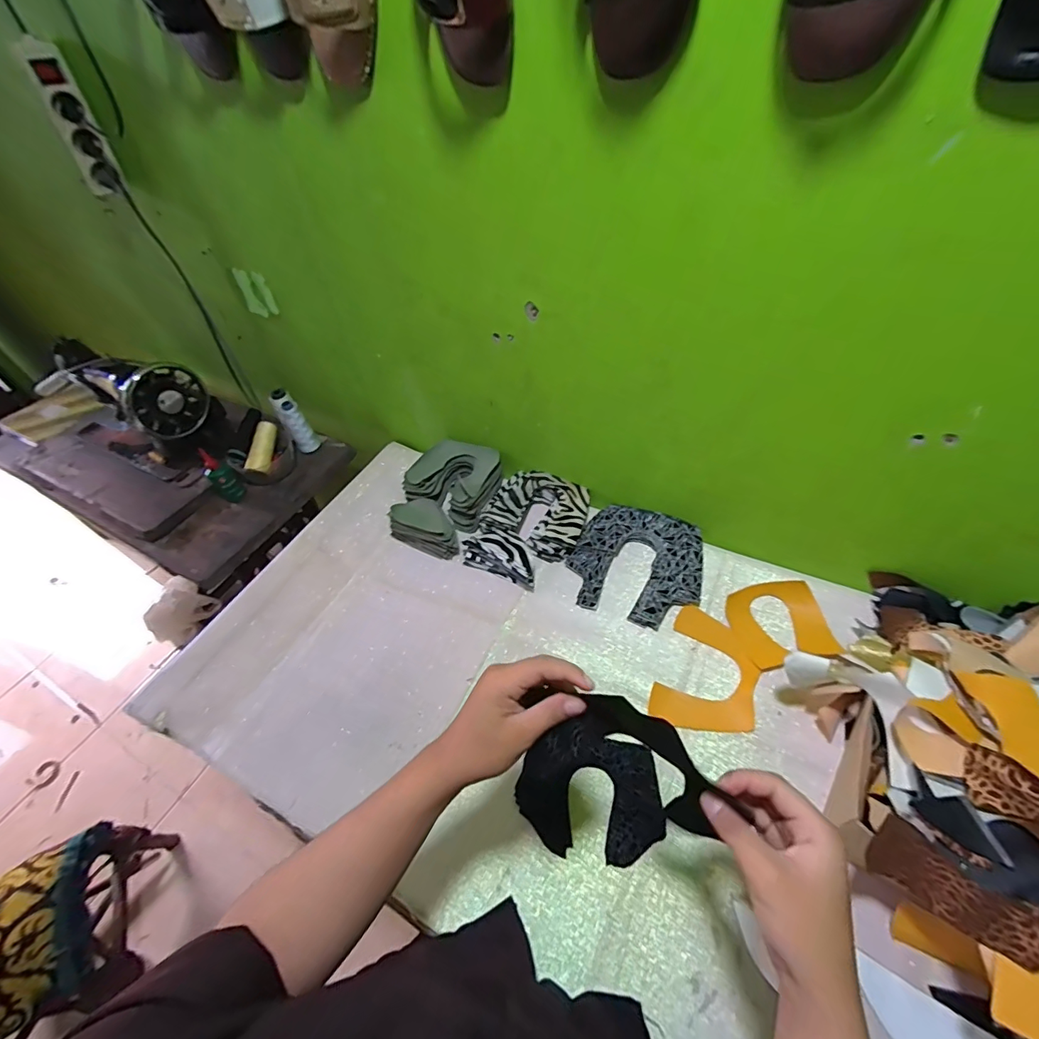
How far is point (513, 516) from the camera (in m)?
0.774
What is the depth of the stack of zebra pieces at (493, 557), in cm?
74.4
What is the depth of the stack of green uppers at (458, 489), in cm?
85.1
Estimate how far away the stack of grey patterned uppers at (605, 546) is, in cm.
71.9
